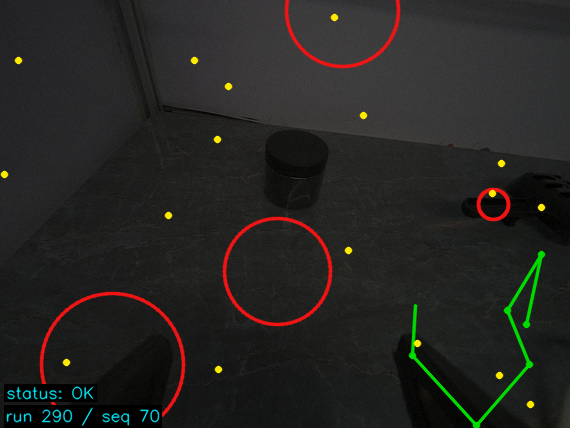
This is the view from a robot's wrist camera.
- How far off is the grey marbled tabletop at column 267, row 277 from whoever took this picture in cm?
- 21.7 cm.
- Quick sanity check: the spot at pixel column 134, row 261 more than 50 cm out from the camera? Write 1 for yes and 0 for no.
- 0
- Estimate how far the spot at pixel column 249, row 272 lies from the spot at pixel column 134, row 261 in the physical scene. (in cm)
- 10.4 cm.
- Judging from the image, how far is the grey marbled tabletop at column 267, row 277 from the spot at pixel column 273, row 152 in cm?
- 11.7 cm.
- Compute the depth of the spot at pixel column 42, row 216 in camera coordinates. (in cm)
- 25.4 cm.
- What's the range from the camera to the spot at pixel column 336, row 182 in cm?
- 31.8 cm.
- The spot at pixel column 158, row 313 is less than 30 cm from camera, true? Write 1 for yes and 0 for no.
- 1
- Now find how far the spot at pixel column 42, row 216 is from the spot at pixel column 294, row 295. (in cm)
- 28.4 cm.
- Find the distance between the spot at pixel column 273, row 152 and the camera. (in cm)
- 24.8 cm.
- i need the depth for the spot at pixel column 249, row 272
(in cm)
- 21.8 cm.
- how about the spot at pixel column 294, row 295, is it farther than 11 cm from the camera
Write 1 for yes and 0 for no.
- 1
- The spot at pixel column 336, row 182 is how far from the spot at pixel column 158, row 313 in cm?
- 24.0 cm.
